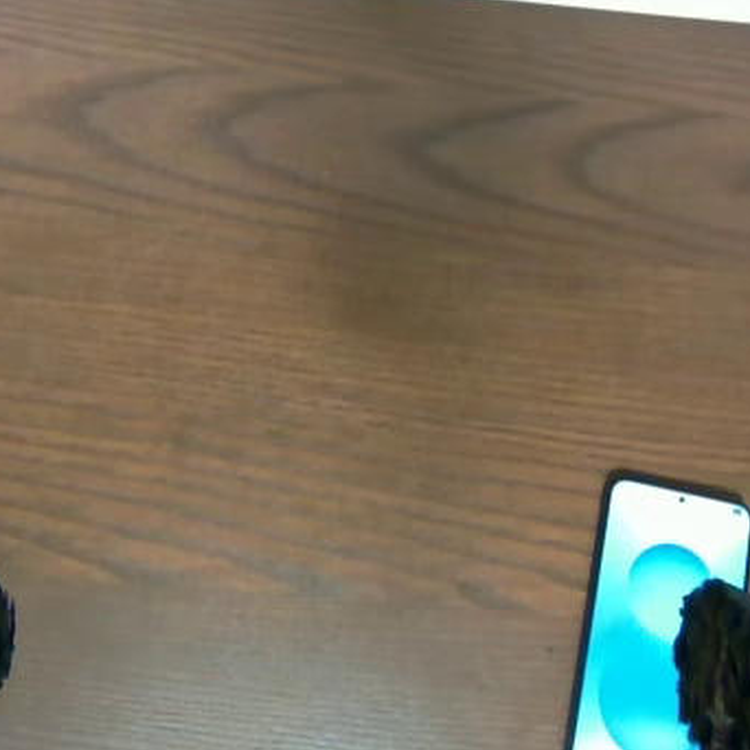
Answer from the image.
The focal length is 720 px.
Sideways move to line up with the phone, please. No need to be exact. Use a full sentence.
=> The side offset from the fingertips to the phone works out to 6 inches right.
From this vantage point, how far off is the phone? No need to be exact. Use a full sentence.
=> The distance from the camera to the phone comes out to 14 inches.
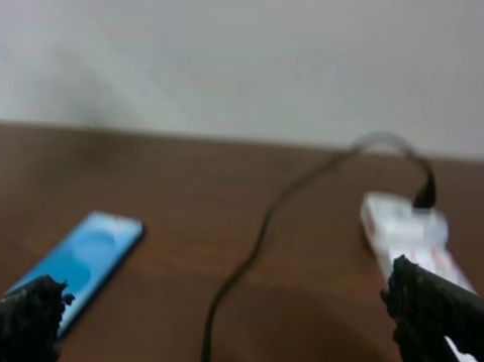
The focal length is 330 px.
Sideways move to line up with the phone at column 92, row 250, please. No need to be exact. Use a full sentence.
=> The side offset from the fingertips to the phone works out to 5 inches left.
From this vantage point, how far off is the phone? No need to be exact. Use a full sentence.
=> The distance from the camera to the phone comes out to 13 inches.
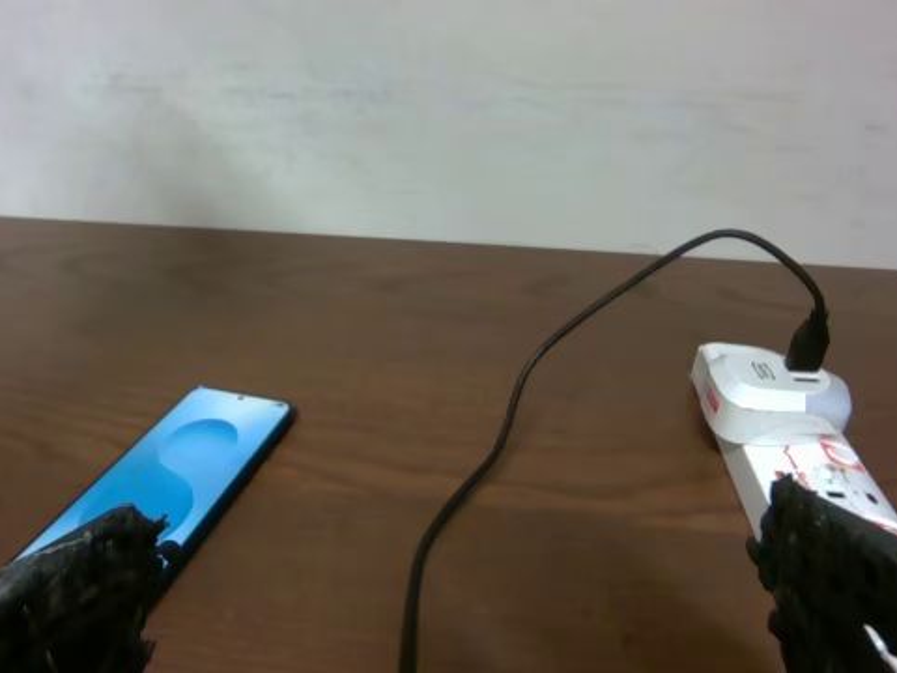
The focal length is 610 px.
Sideways move to line up with the phone, please. No need to be exact. Use a full sentence.
=> The side offset from the fingertips to the phone works out to 5 inches left.
From this vantage point, how far off is the phone? No need to be exact. Use a full sentence.
=> The distance from the camera to the phone comes out to 13 inches.
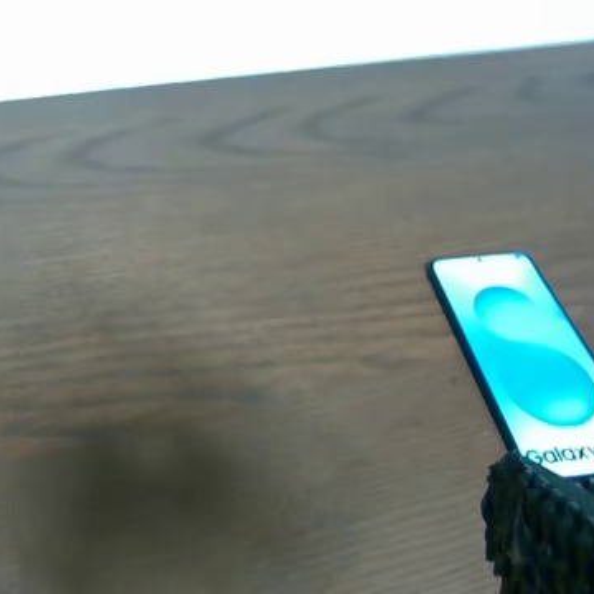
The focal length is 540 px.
Sideways move to line up with the phone at column 566, row 423, please. No need to be exact. Use a full sentence.
=> The side offset from the fingertips to the phone at column 566, row 423 works out to 7 inches right.
From this vantage point, how far off is the phone at column 566, row 423? No need to be exact. Use a full sentence.
=> The distance from the camera to the phone at column 566, row 423 comes out to 12 inches.
